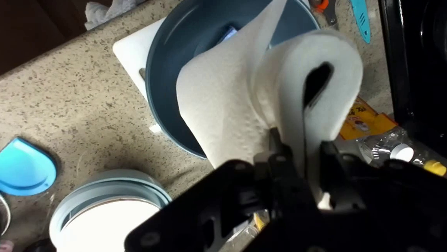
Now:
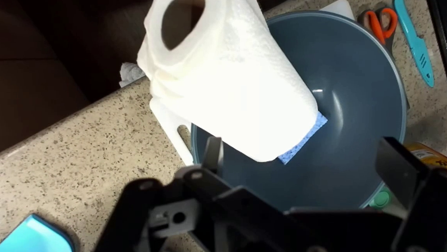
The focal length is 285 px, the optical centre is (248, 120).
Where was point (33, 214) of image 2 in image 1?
[18, 137]
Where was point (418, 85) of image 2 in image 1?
[356, 41]
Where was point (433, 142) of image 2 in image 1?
[364, 90]
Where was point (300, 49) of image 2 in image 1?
[245, 7]
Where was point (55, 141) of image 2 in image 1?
[30, 78]
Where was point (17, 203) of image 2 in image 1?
[3, 128]
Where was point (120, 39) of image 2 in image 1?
out of view
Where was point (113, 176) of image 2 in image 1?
[84, 108]
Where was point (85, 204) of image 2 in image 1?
[62, 130]
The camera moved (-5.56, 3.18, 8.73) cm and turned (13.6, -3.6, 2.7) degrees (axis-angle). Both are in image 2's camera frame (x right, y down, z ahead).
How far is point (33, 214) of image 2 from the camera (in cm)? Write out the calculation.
In image 1: (18, 137)
Lens distortion: small
Corrected for the turn = (18, 137) rotated by (-13.6, 3.6, -2.7) degrees = (39, 215)
Shift in x = 39 - 33 = 6 px, too small to triangulate
Estimated depth ≈ 42.4 cm
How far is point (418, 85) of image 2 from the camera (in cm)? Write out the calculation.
In image 1: (356, 41)
Lens distortion: small
Corrected for the turn = (356, 41) rotated by (-13.6, 3.6, -2.7) degrees = (370, 104)
Shift in x = 370 - 418 = -48 px
Pixels from centre = 370 - 248 = 122 px
Depth = (focal length · move right - pixels from centre · move ahead) / shift = (285 · (-5.56) - 122 · 8.73) / (-48) = (-1584.6 - 1065.06) / (-48) = -2649.66 / (-48) = 55.2 cm
